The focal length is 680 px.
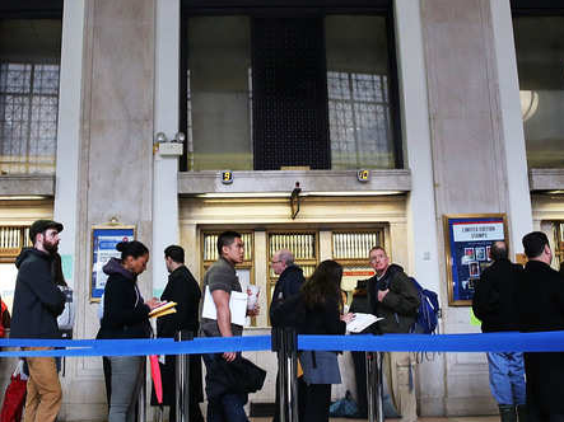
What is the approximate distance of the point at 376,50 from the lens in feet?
31.9

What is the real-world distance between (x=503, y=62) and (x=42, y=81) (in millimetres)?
6248

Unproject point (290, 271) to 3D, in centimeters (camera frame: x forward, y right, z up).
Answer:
(621, 8, -55)

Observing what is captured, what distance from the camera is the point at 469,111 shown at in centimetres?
902

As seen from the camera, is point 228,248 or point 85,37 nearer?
point 228,248

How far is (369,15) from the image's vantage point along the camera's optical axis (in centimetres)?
983

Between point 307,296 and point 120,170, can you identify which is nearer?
point 307,296

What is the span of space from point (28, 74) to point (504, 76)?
6460 millimetres

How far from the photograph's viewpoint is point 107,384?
6509mm

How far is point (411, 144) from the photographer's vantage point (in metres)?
8.95

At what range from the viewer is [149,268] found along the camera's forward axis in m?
8.28

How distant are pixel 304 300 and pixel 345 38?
5451 mm

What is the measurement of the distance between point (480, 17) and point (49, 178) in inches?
240

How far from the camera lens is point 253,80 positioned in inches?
372

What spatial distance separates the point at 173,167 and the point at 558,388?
5206mm

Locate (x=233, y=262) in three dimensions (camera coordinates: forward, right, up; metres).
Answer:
(5.64, -0.40, -0.43)

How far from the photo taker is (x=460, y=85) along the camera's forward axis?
9087 millimetres

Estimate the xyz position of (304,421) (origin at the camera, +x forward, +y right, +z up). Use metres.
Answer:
(5.59, 0.18, -1.71)

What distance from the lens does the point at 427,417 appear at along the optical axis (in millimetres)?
8199

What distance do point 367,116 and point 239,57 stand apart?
6.45 ft
